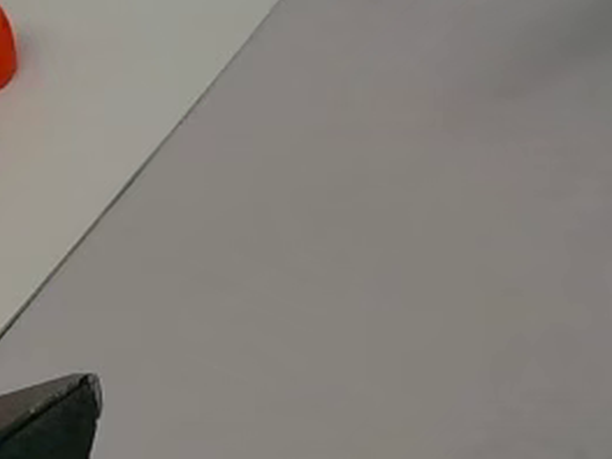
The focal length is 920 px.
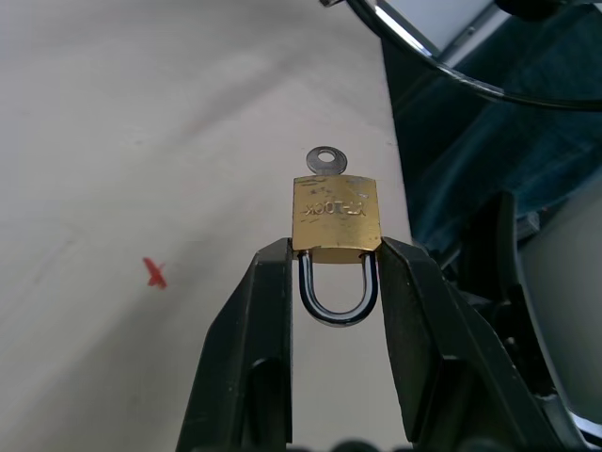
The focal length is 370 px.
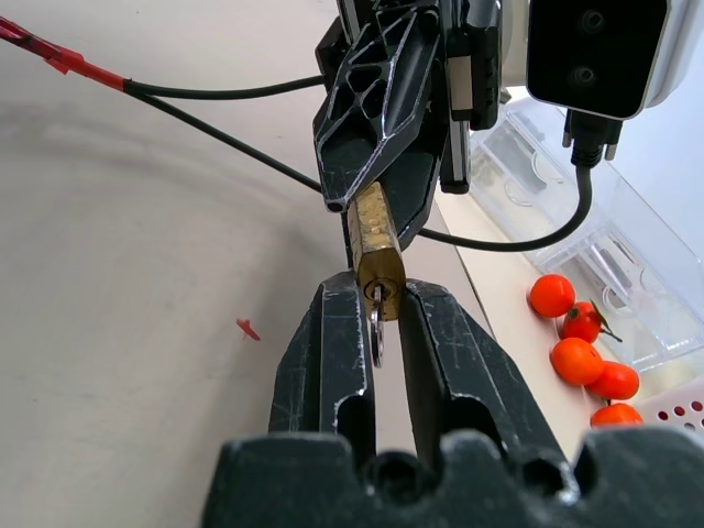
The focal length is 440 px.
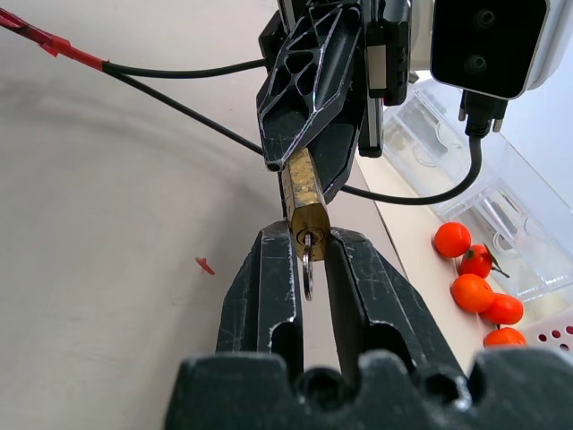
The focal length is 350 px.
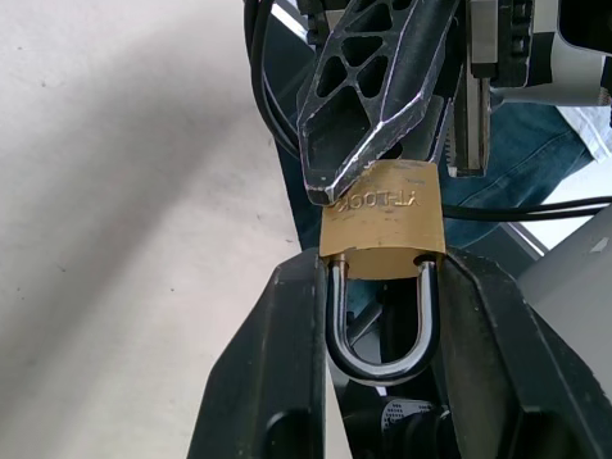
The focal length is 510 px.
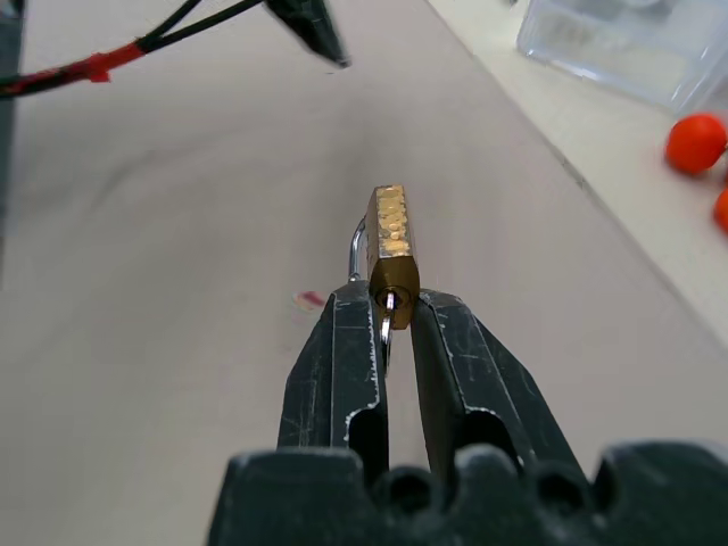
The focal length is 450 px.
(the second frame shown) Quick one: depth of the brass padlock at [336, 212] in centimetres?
Around 9.5 cm.
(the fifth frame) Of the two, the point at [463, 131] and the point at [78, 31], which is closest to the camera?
Should be the point at [463, 131].
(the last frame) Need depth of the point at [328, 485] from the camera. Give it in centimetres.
It's roughly 4.9 cm from the lens.
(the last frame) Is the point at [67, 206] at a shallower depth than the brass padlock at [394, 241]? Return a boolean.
false
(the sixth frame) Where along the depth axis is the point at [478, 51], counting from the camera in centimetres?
44.9 cm from the camera.
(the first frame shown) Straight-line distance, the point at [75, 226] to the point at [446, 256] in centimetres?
13.4 cm
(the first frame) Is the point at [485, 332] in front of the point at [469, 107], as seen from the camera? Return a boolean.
true
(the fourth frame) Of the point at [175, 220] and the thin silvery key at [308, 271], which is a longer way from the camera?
The point at [175, 220] is more distant.
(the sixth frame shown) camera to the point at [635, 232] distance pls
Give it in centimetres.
Maybe 32.4 cm.
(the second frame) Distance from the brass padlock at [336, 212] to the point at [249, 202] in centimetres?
I get 11.7 cm.
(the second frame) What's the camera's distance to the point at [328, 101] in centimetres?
It's about 29.5 cm away.
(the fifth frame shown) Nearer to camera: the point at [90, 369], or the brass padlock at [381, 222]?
The brass padlock at [381, 222] is nearer the lens.
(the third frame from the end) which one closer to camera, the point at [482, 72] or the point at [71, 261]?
The point at [482, 72], by the look of it.
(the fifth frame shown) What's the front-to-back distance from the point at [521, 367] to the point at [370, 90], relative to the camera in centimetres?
Roughly 4.1 cm.
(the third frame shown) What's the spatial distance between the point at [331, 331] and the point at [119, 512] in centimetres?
I get 13.6 cm.
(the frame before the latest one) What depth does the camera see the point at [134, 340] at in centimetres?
Roughly 20.8 cm from the viewpoint.
